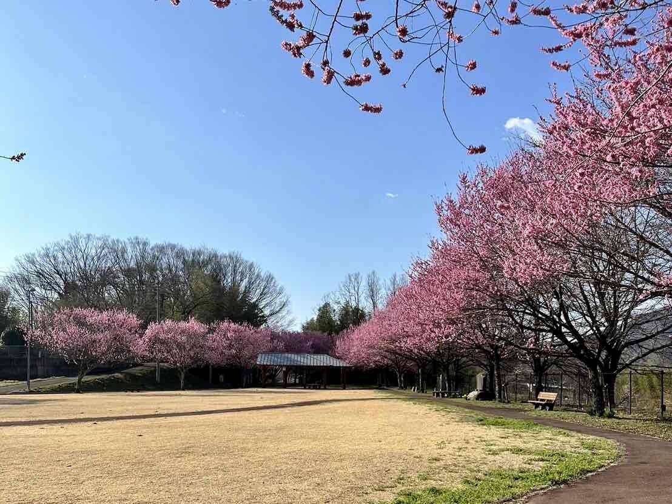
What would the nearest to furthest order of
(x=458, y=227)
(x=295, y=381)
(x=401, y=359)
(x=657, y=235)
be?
(x=657, y=235) → (x=458, y=227) → (x=401, y=359) → (x=295, y=381)

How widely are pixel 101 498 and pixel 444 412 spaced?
1547 cm

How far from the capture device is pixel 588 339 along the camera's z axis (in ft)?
68.0

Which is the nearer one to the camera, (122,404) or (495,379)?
(122,404)

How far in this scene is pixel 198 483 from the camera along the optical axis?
693 centimetres

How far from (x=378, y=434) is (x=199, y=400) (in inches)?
752

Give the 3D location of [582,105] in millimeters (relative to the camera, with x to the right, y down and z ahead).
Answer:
(4980, -2965, 10898)

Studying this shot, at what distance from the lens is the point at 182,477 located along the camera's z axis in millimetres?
7270

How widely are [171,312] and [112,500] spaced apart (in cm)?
6658

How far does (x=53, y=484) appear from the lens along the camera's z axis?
269 inches

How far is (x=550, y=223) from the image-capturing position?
41.4 ft

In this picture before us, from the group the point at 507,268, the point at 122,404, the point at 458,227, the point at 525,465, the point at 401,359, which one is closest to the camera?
the point at 525,465

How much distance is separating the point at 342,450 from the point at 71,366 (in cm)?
5275

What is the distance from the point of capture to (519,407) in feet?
74.0

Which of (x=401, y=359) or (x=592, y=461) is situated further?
(x=401, y=359)

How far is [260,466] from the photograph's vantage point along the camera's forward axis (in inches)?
319

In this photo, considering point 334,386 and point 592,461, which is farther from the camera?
point 334,386

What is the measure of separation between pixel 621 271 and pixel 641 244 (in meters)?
1.51

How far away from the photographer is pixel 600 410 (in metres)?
17.3

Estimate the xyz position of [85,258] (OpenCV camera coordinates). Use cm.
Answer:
(-3405, 91, 7325)

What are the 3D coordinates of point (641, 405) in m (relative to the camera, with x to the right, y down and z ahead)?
(13.41, 6.74, 23.70)

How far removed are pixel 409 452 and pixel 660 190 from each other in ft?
22.7

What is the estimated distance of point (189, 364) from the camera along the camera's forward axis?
49469 mm
